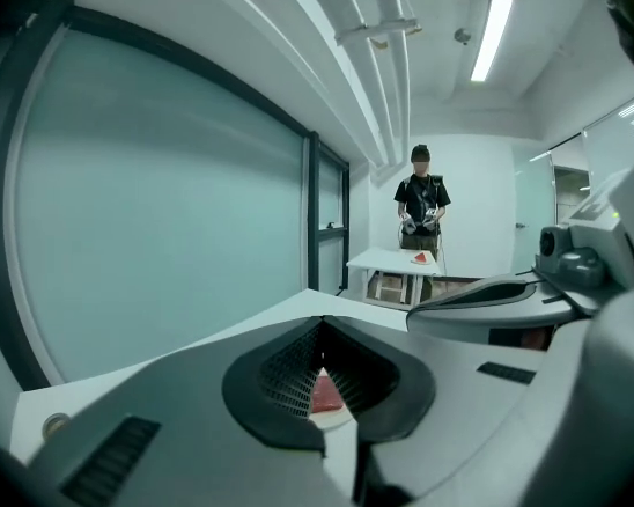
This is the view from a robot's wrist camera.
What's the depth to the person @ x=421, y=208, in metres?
1.576 m

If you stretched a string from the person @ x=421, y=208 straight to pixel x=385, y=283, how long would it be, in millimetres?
1496 mm

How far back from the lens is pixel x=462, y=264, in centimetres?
244.8 cm

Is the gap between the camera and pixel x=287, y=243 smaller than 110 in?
Yes

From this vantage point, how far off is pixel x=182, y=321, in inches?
25.2 in

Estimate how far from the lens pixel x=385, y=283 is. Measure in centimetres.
274.4 cm

